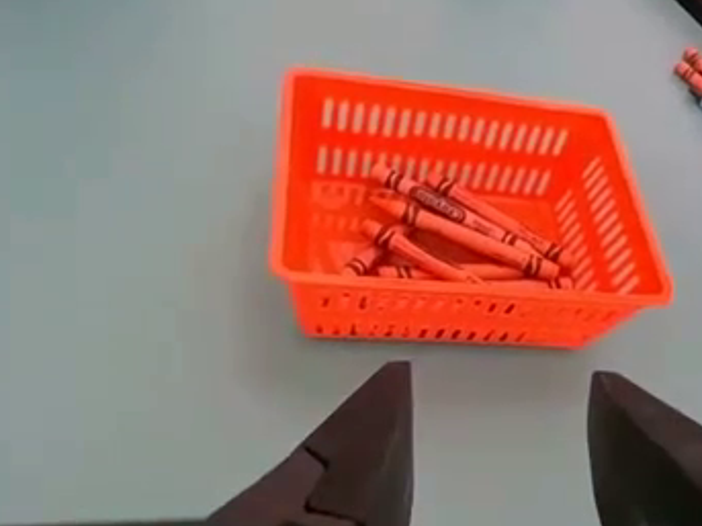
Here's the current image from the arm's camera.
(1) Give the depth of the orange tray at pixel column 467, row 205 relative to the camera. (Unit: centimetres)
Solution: around 30.7 cm
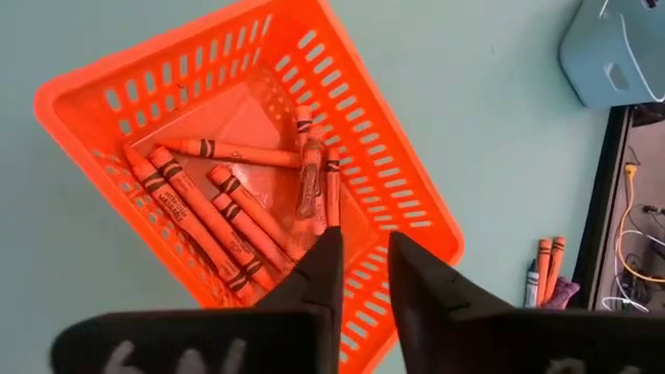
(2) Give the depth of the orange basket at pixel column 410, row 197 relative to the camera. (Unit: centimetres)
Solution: around 17.8 cm
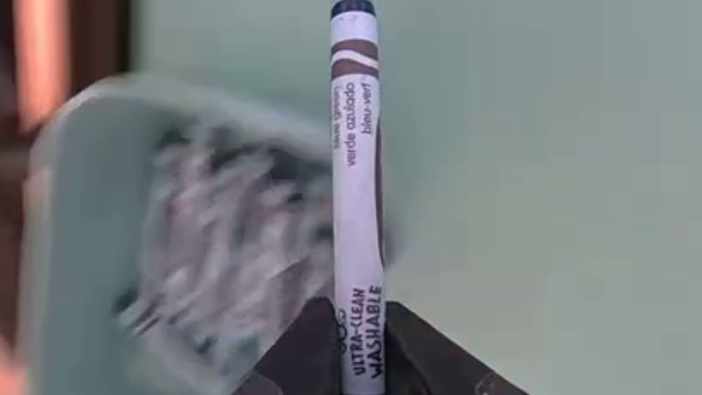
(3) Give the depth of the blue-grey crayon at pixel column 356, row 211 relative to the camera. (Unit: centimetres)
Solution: around 9.3 cm
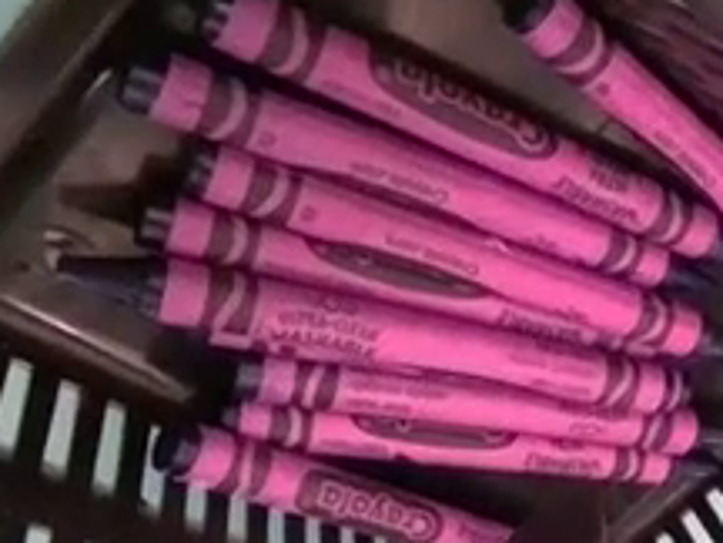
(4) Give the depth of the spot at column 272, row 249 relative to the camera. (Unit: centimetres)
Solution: around 15.2 cm
